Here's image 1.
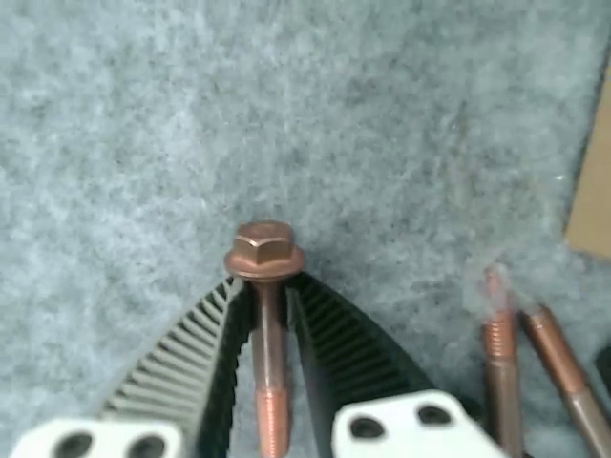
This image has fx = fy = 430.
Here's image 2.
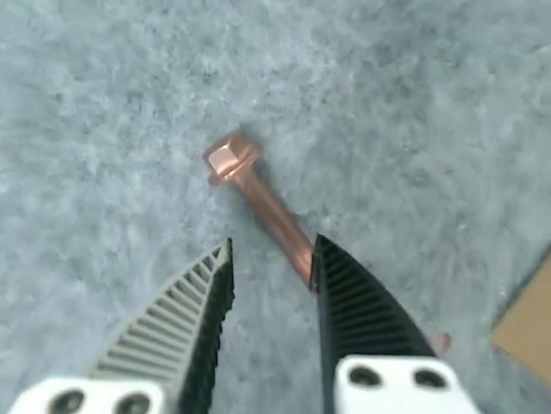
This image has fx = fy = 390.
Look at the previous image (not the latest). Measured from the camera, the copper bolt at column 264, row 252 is 10.8 centimetres away.
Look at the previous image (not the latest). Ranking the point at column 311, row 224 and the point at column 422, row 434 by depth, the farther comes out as the point at column 311, row 224.
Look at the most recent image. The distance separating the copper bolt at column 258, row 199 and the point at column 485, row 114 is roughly 8.9 centimetres.
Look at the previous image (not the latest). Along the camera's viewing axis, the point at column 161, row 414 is 7.9 centimetres out.
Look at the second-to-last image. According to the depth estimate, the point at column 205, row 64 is 11.5 centimetres from the camera.
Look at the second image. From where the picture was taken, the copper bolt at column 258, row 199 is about 13.5 centimetres away.
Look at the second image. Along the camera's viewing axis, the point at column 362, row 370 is 7.6 centimetres out.
